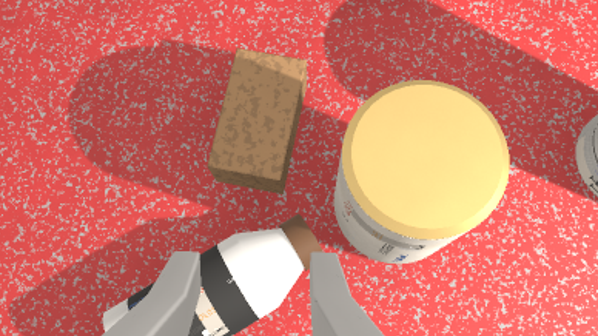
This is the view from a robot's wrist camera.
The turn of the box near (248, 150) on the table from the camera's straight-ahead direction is 16°.
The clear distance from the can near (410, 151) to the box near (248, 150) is 3 cm.
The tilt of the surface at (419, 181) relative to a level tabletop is 0°.
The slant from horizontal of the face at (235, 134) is 0°.
